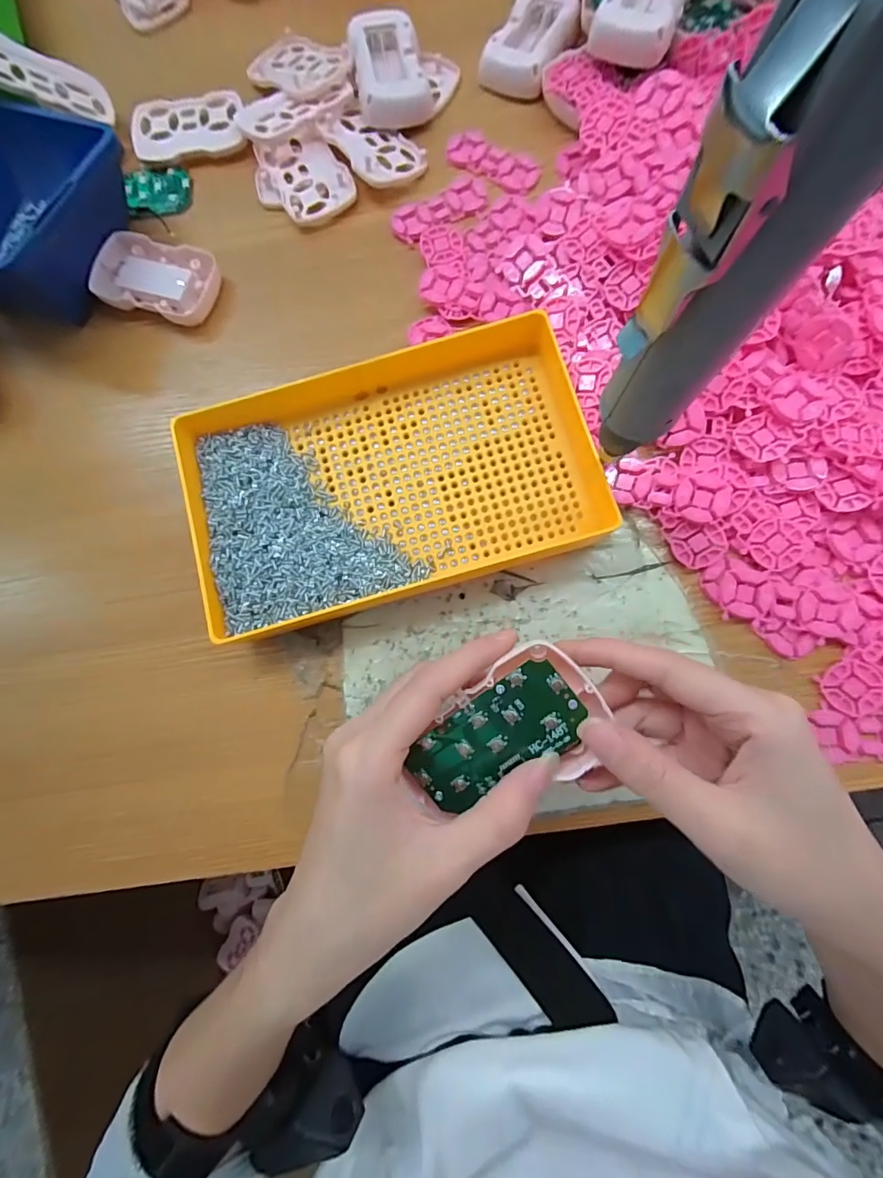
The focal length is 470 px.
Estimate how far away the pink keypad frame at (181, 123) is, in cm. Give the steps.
Edge pixels: (130, 123), (242, 108)
True size ≈ 8.8 cm
Apparent size = √((242 − 130)² + (123 − 108)²) = 113 px
Distance from the camera = focal length × true size / apparent size = 470 × 8.8 / 113 = 36.6 cm
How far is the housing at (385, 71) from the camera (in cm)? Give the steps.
Edge pixels: (373, 11), (403, 130)
True size ≈ 9.2 cm
Apparent size = √((403 − 373)² + (130 − 11)²) = 123 px
Distance from the camera = focal length × true size / apparent size = 470 × 9.2 / 123 = 35.2 cm
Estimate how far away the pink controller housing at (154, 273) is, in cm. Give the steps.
Edge pixels: (94, 262), (218, 295)
True size ≈ 9.5 cm
Apparent size = √((218 − 94)² + (295 − 262)²) = 128 px
Distance from the camera = focal length × true size / apparent size = 470 × 9.5 / 128 = 34.9 cm
